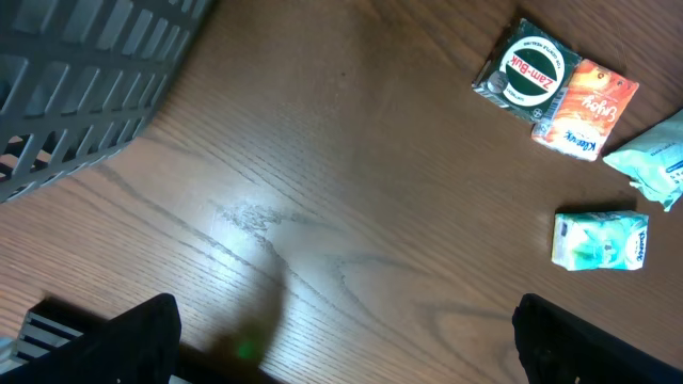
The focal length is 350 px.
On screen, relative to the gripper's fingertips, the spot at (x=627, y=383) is lower.
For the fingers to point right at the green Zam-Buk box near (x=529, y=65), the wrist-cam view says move up.
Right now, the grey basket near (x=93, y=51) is 6.8 inches from the gripper tips.
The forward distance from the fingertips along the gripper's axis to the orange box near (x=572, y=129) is 8.6 inches.
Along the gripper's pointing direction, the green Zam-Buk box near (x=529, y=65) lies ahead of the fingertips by 9.2 inches.
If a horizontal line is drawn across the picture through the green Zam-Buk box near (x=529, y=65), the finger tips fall below it.
